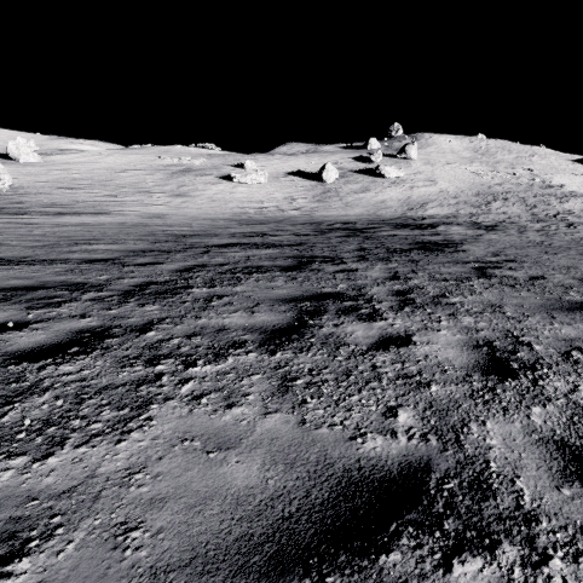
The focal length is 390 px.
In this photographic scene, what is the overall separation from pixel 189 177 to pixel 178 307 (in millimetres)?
37798

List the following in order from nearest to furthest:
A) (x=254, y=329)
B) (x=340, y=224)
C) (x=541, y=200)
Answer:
(x=254, y=329), (x=340, y=224), (x=541, y=200)

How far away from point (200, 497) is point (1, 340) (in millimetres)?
3036

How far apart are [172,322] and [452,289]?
15.6ft

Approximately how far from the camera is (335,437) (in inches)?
99.2

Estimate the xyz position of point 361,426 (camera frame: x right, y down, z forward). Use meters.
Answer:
(0.47, 0.88, 2.64)

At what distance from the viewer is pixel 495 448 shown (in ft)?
8.00

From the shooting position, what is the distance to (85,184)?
110 ft

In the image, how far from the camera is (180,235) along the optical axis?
14.1 m

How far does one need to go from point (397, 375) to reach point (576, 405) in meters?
1.35

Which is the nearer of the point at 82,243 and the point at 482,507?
the point at 482,507

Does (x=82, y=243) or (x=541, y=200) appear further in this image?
(x=541, y=200)

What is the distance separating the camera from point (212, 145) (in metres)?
61.5

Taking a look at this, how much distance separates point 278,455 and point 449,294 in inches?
194

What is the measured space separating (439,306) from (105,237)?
423 inches

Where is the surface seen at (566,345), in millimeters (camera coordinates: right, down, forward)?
(3040, 583, 4198)

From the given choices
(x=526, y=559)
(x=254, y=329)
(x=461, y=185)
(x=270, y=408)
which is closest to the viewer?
(x=526, y=559)

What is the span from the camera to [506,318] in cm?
511

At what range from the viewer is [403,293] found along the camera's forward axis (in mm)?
6355

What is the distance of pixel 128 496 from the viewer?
6.63ft

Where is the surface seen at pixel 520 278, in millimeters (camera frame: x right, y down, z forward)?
(4818, -283, 7909)

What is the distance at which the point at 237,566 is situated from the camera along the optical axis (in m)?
1.67

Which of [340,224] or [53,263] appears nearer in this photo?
[53,263]
